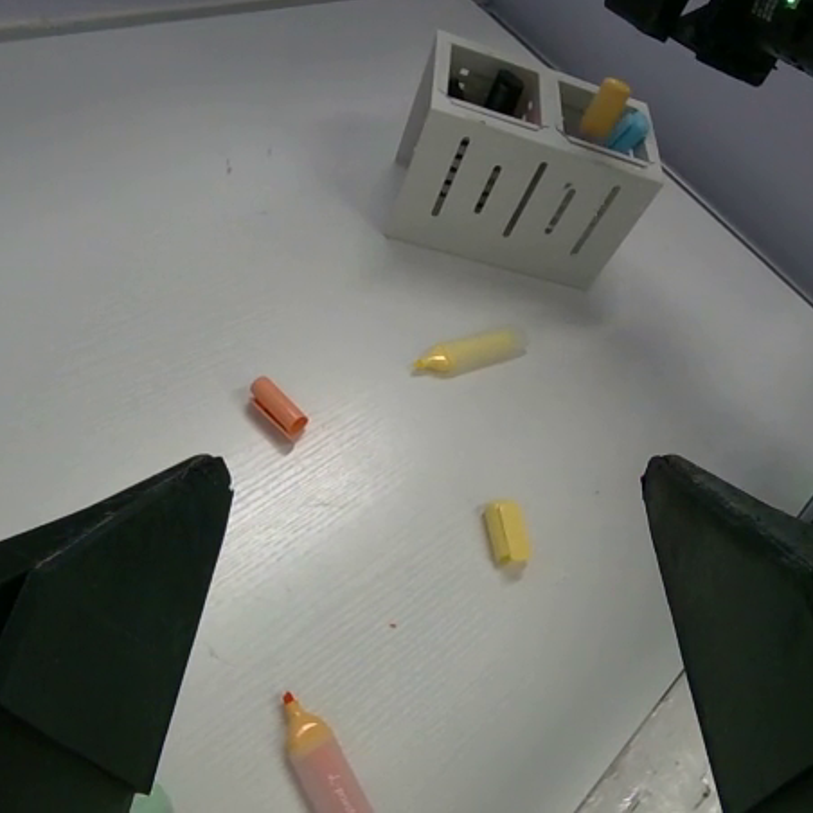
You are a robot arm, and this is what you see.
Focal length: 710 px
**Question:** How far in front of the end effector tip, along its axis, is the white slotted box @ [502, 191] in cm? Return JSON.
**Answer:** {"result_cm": 38.1}

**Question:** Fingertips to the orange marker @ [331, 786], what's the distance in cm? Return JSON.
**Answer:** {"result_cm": 27.2}

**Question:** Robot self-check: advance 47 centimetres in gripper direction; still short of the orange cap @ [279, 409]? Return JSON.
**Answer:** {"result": false}

